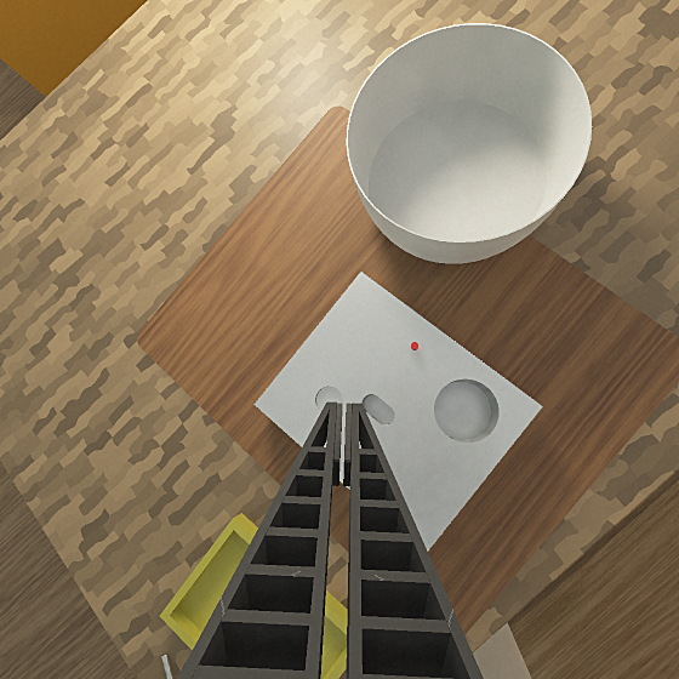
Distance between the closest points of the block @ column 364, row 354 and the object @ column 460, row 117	4 centimetres
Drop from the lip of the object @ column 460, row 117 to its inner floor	8 centimetres
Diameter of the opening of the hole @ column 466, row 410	5 centimetres
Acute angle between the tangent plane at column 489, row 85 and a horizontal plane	79 degrees
